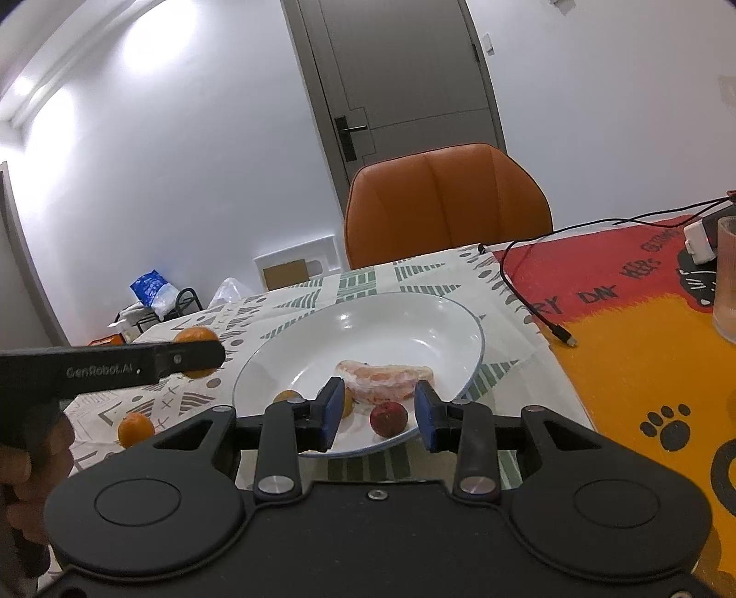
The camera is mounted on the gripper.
The nearer to the camera, of pixel <645, 146> and pixel <393, 321>, is pixel <393, 321>.
Ranking pixel <447, 141> and pixel <298, 348> by depth, the farther comes out as pixel <447, 141>.
Subtracting the depth of pixel <652, 401> from that of pixel <498, 77> gives 109cm.
The direct distance between pixel <298, 348> and pixel <123, 256> works out to 217cm.
Relative to the camera, pixel <123, 256> sits at a depth of 177cm.
Straight-line distance, pixel <498, 77> to pixel <652, 401>: 161cm.
